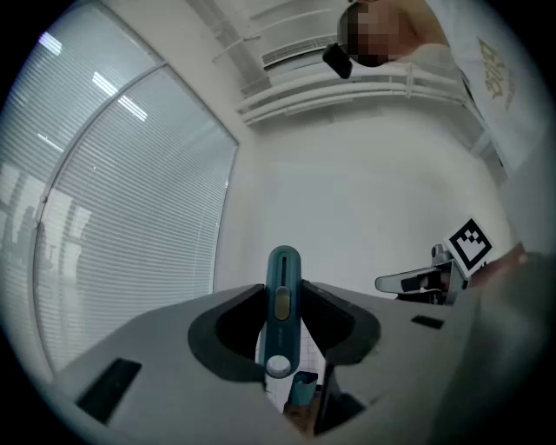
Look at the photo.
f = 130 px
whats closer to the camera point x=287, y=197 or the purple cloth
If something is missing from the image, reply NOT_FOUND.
NOT_FOUND
Point to a teal utility knife, then give the depth in inches. If something is missing from the image, reply NOT_FOUND.
x=284, y=292, 3.8 inches
